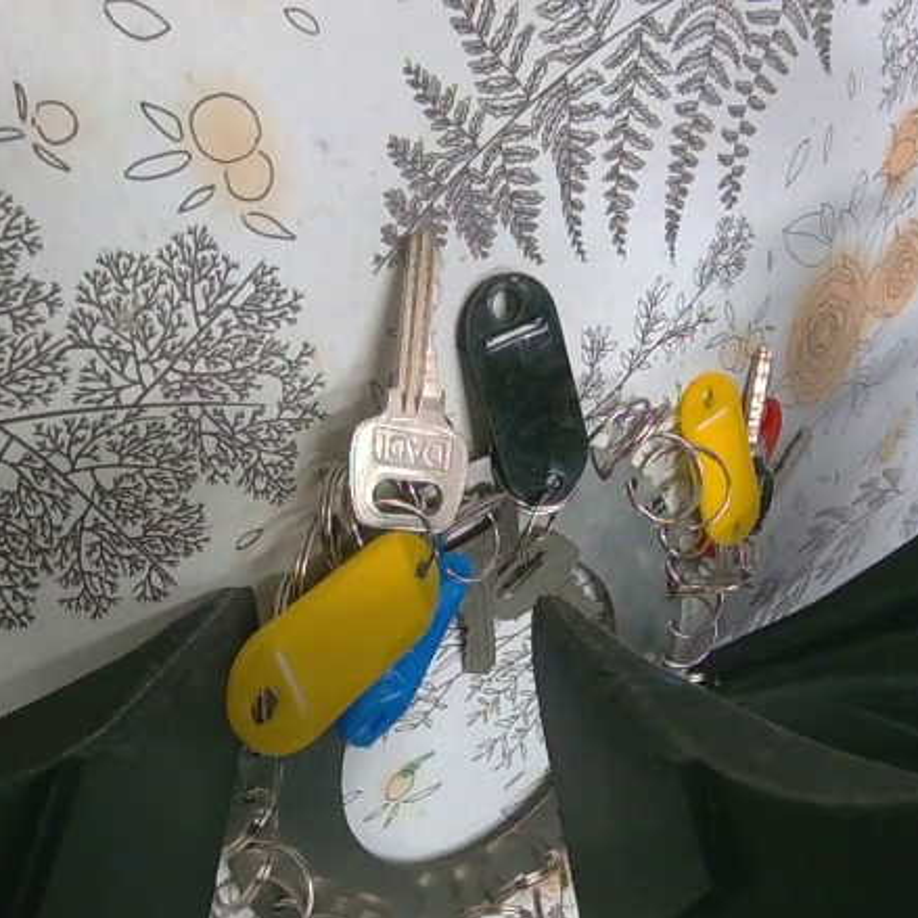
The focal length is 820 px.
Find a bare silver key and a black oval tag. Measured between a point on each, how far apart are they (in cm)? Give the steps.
Bare silver key: pixel (415, 400), depth ≈ 14.8 cm
Black oval tag: pixel (523, 385), depth ≈ 16.3 cm
Gap across the image ≈ 2.2 cm
Depth gap = 16.3 - 14.8 = 1.5 cm
Distance = √(gap across the image² + depth gap²) = √(2.2² + 1.5²) = 2.7 cm
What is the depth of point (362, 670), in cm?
14.1
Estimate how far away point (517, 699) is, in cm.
21.2
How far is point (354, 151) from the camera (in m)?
0.14
